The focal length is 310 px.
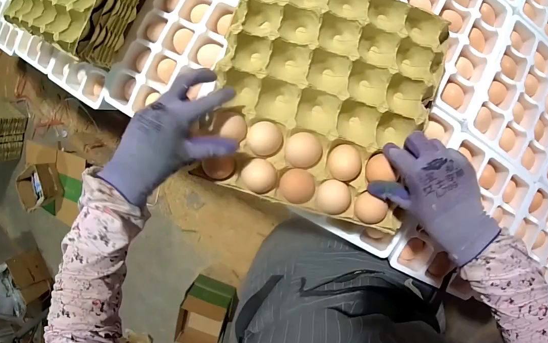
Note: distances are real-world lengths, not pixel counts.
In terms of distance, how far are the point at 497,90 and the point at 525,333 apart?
394mm

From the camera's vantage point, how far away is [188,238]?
1.453m

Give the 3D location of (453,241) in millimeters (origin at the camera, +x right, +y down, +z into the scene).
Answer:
(174, 69, 262)

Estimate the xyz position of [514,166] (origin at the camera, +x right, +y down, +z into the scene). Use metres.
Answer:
(0.393, -0.010, 0.400)

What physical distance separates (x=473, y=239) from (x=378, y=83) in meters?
0.219

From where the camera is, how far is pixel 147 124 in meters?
0.295

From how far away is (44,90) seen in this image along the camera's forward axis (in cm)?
154.5

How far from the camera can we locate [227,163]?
1.254ft

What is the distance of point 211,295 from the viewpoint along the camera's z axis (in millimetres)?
1379

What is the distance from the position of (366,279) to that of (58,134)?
185.2cm

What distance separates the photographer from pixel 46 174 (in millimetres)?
1011

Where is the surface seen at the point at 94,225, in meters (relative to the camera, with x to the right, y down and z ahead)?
(-0.180, 0.052, 0.271)

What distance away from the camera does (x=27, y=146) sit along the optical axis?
3.624 ft

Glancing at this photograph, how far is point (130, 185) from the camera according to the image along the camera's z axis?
0.282 metres

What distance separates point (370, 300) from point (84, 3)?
55.4 cm

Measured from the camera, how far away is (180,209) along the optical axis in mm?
1431

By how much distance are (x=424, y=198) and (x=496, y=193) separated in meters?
0.256
